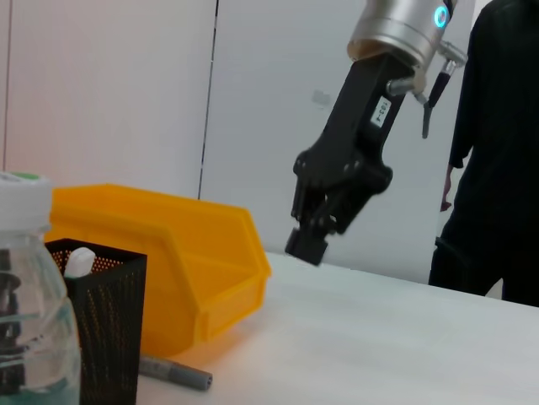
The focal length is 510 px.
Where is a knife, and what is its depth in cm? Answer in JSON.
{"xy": [173, 372], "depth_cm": 40.1}
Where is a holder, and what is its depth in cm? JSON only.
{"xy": [102, 313], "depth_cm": 31.4}
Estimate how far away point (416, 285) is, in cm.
75.4
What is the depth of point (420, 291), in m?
0.73
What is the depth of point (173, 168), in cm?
82.5
